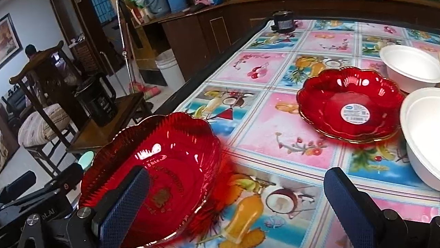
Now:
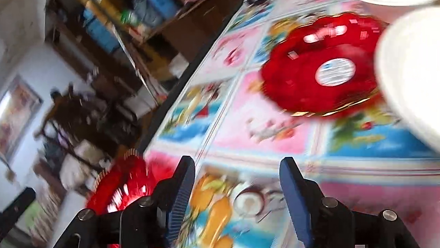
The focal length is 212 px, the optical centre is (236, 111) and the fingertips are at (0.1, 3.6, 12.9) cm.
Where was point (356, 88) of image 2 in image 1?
[371, 130]
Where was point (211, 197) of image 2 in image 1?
[240, 193]
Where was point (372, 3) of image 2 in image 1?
[393, 70]
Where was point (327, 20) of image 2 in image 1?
[355, 71]
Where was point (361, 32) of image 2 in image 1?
[380, 89]
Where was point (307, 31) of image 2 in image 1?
[337, 75]
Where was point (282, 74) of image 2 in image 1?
[313, 103]
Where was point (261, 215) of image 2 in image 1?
[293, 213]
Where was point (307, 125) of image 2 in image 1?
[332, 148]
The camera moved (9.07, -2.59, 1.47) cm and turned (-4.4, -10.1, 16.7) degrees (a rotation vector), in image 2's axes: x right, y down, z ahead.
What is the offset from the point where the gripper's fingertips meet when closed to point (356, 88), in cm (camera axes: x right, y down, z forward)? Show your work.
In image 1: (371, 130)
Lens distortion: too large to triangulate
Estimated depth ≈ 18.3 cm
Right of the camera ≈ 11.8 cm
Down from the camera ≈ -2.2 cm
Offset = (right, down, depth) − fingertips = (11.8, -2.2, 18.3) − (0.1, 3.6, 12.9) = (11.7, -5.8, 5.4) cm
Would closing now pinch that exact spot? no
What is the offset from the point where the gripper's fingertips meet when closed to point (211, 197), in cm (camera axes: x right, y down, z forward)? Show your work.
In image 1: (240, 193)
Lens distortion: small
Without the rotation = (240, 193) rotated by (4.4, 10.1, -16.7) degrees = (298, 167)
Disparity in x = 298 − 211 = 87 px
Pixels from centre = 298 − 236 = 62 px
Depth = (focal length × move right − pixels from centre × move ahead) ÷ disparity = (212 × 9.07 − 62 × 1.47) ÷ 87 = (1922.84 − 91.14) ÷ 87 = 1831.7 ÷ 87 = 21.1 cm
Right of the camera ≈ -2.6 cm
Down from the camera ≈ 9.1 cm
Offset = (right, down, depth) − fingertips = (-2.6, 9.1, 21.1) − (0.1, 3.6, 12.9) = (-2.7, 5.5, 8.2) cm
Would closing now pinch that exact spot? no
